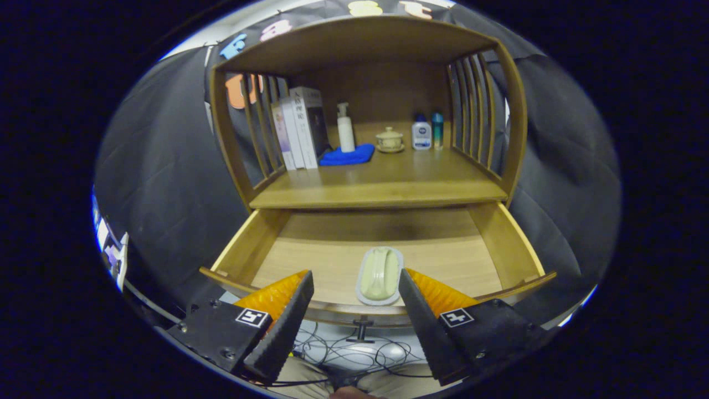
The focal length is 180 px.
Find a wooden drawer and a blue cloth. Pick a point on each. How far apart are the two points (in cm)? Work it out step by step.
Wooden drawer: pixel (461, 244), depth ≈ 30.7 cm
Blue cloth: pixel (360, 155), depth ≈ 47.5 cm
Difference in the image plane ≈ 31.5 cm
Depth difference = 47.5 − 30.7 = 16.8 cm
Total distance = √(difference in the image plane² + depth difference²) = √(31.5² + 16.8²) = 35.7 cm
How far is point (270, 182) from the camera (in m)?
0.421
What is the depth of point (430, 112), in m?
0.476
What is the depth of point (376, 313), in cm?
13.0
